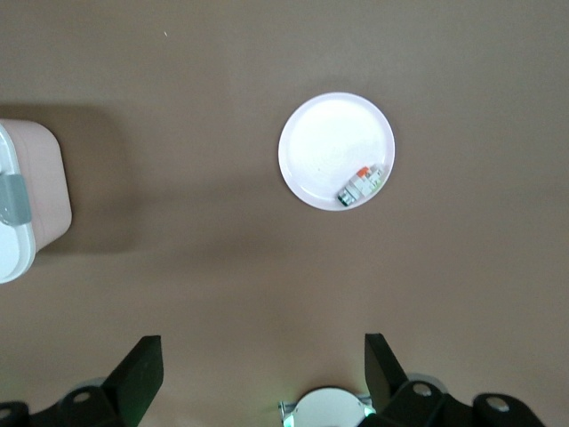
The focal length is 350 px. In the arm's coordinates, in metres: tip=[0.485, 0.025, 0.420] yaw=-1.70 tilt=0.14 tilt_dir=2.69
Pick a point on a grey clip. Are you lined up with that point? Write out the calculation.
Grey clip: at (14, 200)
Where the gripper would land: (288, 187)
Error right in the picture: about -0.344 m
Error up in the picture: about 0.013 m (measured in the arm's xy plane; from this camera angle, the point appears below the landing spot)
Picture right, in the arm's axes = (cos(yaw), sin(yaw)) = (cos(-1.70), sin(-1.70)) = (-0.129, -0.992)
Picture up, in the arm's axes = (-sin(yaw), cos(yaw)) = (0.992, -0.129)
Move = error right * picture right + error up * picture up = -0.344 * (-0.129, -0.992) + 0.013 * (0.992, -0.129) = (0.057, 0.340) m
New position = tip + move = (0.485, 0.025) + (0.057, 0.340) = (0.542, 0.365) m
Length of the move = sqrt(0.057^2 + 0.340^2) = 0.345 m
Lined up (within 0.02 m)? 0.345 >= 0.02, so no
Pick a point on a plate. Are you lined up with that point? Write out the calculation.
Plate: at (336, 135)
Where the gripper would land: (288, 187)
Error right in the picture: about 0.078 m
Error up in the picture: about 0.083 m
Picture right, in the arm's axes = (cos(yaw), sin(yaw)) = (cos(-1.70), sin(-1.70)) = (-0.129, -0.992)
Picture up, in the arm's axes = (-sin(yaw), cos(yaw)) = (0.992, -0.129)
Move = error right * picture right + error up * picture up = 0.078 * (-0.129, -0.992) + 0.083 * (0.992, -0.129) = (0.072, -0.088) m
New position = tip + move = (0.485, 0.025) + (0.072, -0.088) = (0.557, -0.063) m
Length of the move = sqrt(0.072^2 + (-0.088)^2) = 0.114 m
Lined up (within 0.02 m)? 0.114 >= 0.02, so no
